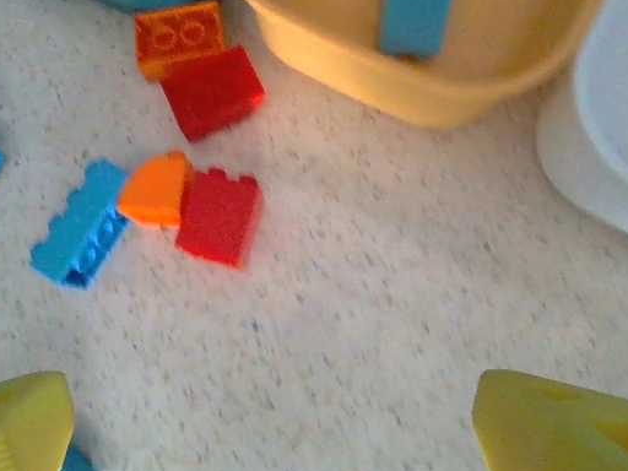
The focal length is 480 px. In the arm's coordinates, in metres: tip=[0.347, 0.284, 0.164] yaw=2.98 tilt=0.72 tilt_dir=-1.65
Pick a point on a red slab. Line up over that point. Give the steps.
Red slab: pixel (214, 92)
Spot straight below the gripper: (293, 363)
Gap right in the image ≈ -0.037 m
Gap up in the image ≈ 0.136 m
Image right, in the arm's axes = (cos(yaw), sin(yaw)) = (cos(2.98), sin(2.98)) = (-0.987, 0.161)
Image up, in the arm's axes = (-sin(yaw), cos(yaw)) = (-0.161, -0.987)
Move = gap right · image right + gap up · image up = -0.037 · (-0.987, 0.161) + 0.136 · (-0.161, -0.987) = (0.015, -0.140) m
Target = tip + move = (0.347, 0.284) + (0.015, -0.140) = (0.362, 0.144) m
Length of the move = √(0.015² + (-0.140)²) = 0.141 m
Lined up to begin with (within 0.02 m)? 0.141 ≥ 0.02, so no
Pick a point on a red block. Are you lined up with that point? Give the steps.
Red block: pixel (218, 215)
Spot straight below the gripper: (293, 363)
Gap right in the image ≈ -0.032 m
Gap up in the image ≈ 0.068 m
Image right, in the arm's axes = (cos(yaw), sin(yaw)) = (cos(2.98), sin(2.98)) = (-0.987, 0.161)
Image up, in the arm's axes = (-sin(yaw), cos(yaw)) = (-0.161, -0.987)
Move = gap right · image right + gap up · image up = -0.032 · (-0.987, 0.161) + 0.068 · (-0.161, -0.987) = (0.021, -0.072) m
Target = tip + move = (0.347, 0.284) + (0.021, -0.072) = (0.368, 0.212) m
Length of the move = √(0.021² + (-0.072)²) = 0.075 m
Lined up (within 0.02 m)? 0.075 ≥ 0.02, so no
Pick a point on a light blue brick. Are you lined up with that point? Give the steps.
Light blue brick: pixel (416, 4)
Spot straight below the gripper: (293, 363)
Gap right in the image ≈ 0.066 m
Gap up in the image ≈ 0.172 m
Image right, in the arm's axes = (cos(yaw), sin(yaw)) = (cos(2.98), sin(2.98)) = (-0.987, 0.161)
Image up, in the arm's axes = (-sin(yaw), cos(yaw)) = (-0.161, -0.987)
Move = gap right · image right + gap up · image up = 0.066 · (-0.987, 0.161) + 0.172 · (-0.161, -0.987) = (-0.093, -0.159) m
Target = tip + move = (0.347, 0.284) + (-0.093, -0.159) = (0.254, 0.125) m
Length of the move = √((-0.093)² + (-0.159)²) = 0.184 m
Lined up (within 0.02 m)? 0.184 ≥ 0.02, so no
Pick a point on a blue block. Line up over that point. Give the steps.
Blue block: pixel (79, 225)
Spot straight below the gripper: (293, 363)
Gap right in the image ≈ -0.101 m
Gap up in the image ≈ 0.066 m
Image right, in the arm's axes = (cos(yaw), sin(yaw)) = (cos(2.98), sin(2.98)) = (-0.987, 0.161)
Image up, in the arm's axes = (-sin(yaw), cos(yaw)) = (-0.161, -0.987)
Move = gap right · image right + gap up · image up = -0.101 · (-0.987, 0.161) + 0.066 · (-0.161, -0.987) = (0.089, -0.081) m
Target = tip + move = (0.347, 0.284) + (0.089, -0.081) = (0.436, 0.203) m
Length of the move = √(0.089² + (-0.081)²) = 0.120 m
Lined up to begin with (within 0.02 m)? 0.120 ≥ 0.02, so no
